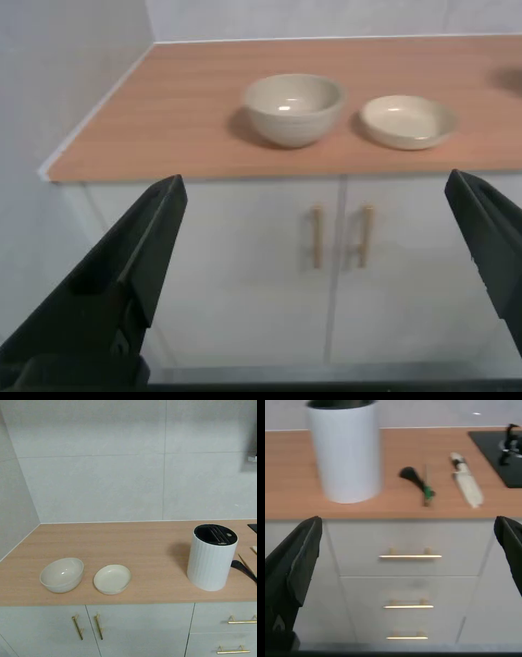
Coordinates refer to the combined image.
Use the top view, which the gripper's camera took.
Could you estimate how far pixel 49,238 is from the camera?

I'd say 53.6cm.

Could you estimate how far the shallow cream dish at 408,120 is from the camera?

I'd say 55.9cm.

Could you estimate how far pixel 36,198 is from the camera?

I'd say 51.3cm.

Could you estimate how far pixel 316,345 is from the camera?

I'd say 88.0cm.

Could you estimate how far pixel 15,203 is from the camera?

I'd say 47.8cm.

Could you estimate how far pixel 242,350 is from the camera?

I'd say 91.6cm.

